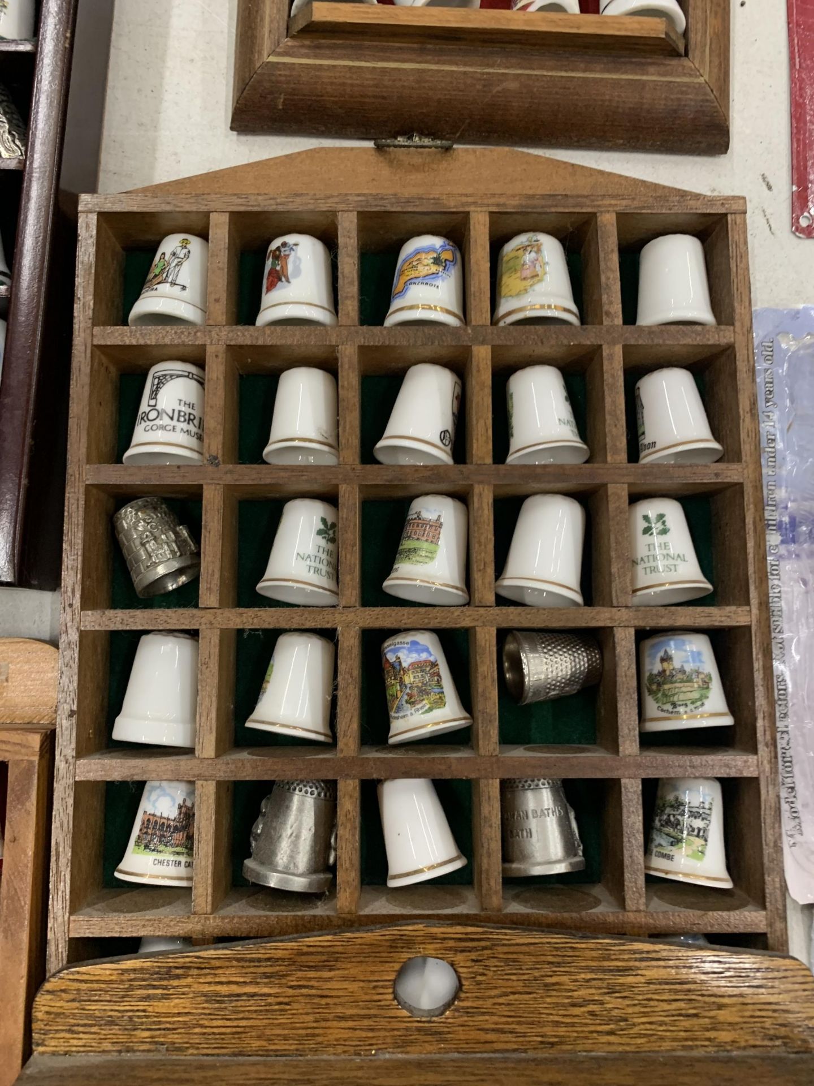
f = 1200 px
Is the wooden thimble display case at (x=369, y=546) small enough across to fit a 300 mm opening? Yes.
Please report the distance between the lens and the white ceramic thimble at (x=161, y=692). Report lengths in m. 0.280 m.
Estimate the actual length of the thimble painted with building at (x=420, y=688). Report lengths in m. 0.025 m.
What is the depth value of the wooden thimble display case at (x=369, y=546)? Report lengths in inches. 11.9 in.
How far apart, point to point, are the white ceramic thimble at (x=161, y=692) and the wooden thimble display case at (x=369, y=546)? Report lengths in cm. 6.2 cm.
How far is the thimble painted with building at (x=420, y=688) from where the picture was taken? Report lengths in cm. 27.9 cm.
